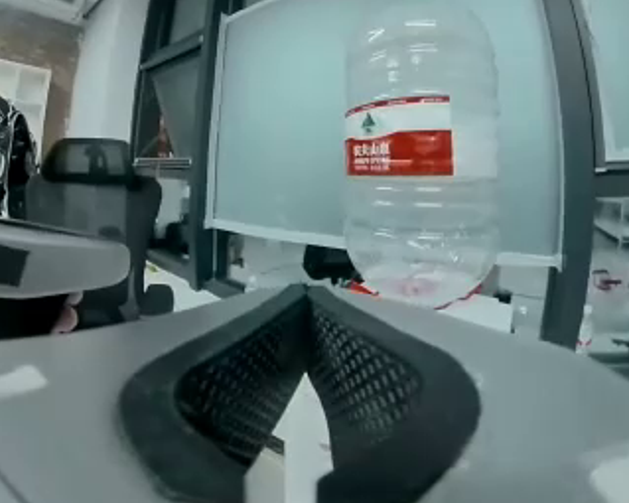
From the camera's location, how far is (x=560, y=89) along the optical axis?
2.086ft

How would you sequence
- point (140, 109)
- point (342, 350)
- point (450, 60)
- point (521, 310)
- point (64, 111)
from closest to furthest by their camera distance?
point (342, 350) → point (450, 60) → point (521, 310) → point (140, 109) → point (64, 111)

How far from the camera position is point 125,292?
3.255 ft

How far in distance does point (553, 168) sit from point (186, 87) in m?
1.92

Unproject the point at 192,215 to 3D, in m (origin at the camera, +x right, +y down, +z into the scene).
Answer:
(-0.656, -0.164, 1.553)

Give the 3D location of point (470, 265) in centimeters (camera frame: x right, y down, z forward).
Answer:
(19.9, 2.7, 37.5)

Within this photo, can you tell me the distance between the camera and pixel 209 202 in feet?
5.12

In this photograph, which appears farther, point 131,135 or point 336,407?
point 131,135

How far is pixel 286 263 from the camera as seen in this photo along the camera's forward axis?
1.52 m

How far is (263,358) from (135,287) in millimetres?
1102

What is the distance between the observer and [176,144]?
168.8 cm

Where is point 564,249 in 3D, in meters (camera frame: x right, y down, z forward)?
(0.727, 0.048, 0.759)

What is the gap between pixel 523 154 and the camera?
2.593ft

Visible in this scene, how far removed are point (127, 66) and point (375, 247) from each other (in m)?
2.30

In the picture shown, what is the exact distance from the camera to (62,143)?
0.81 meters

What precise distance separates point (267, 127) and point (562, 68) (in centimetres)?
118.9

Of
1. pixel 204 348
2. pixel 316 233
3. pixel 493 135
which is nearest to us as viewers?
pixel 204 348

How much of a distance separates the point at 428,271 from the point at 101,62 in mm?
2522

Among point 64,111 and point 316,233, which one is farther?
point 64,111

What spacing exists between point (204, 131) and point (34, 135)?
5.778 feet

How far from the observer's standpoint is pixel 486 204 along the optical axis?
348mm

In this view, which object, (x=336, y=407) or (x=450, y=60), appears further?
(x=450, y=60)

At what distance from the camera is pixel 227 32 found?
1.31 metres
